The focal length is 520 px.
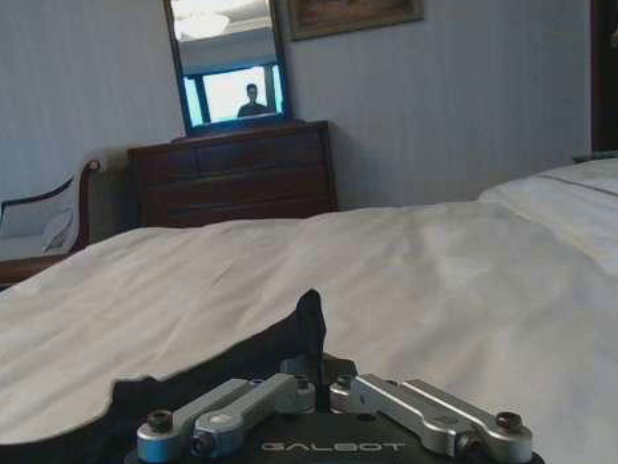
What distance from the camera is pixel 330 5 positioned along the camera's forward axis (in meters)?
3.186

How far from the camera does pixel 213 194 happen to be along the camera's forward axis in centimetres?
296.4

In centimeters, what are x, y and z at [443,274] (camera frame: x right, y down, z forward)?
(20.0, 6.4, 78.2)

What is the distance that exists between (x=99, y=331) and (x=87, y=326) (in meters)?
0.037

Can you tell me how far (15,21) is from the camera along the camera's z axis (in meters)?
3.328

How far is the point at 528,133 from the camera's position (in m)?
3.253

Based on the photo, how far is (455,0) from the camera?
313.9 cm

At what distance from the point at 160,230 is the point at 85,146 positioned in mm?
2337

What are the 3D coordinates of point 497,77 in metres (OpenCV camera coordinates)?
(1.138, -0.930, 3.206)

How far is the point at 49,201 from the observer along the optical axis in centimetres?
343.3

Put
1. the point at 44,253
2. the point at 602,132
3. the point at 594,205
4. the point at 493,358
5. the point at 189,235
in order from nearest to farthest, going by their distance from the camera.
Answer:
the point at 493,358 < the point at 594,205 < the point at 189,235 < the point at 44,253 < the point at 602,132

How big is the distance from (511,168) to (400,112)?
0.771 m

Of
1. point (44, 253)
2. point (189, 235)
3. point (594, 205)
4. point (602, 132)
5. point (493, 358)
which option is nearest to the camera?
point (493, 358)

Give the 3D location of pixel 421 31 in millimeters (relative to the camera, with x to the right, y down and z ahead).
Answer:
(677, -1206, 3185)

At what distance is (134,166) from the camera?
2.964 meters

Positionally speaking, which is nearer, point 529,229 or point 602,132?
point 529,229

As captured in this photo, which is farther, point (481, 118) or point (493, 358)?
point (481, 118)

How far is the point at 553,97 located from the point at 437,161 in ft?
2.514

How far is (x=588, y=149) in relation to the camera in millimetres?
3211

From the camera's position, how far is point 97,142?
135.70 inches

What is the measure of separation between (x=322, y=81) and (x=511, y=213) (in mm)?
2352

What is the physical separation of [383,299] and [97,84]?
3229mm
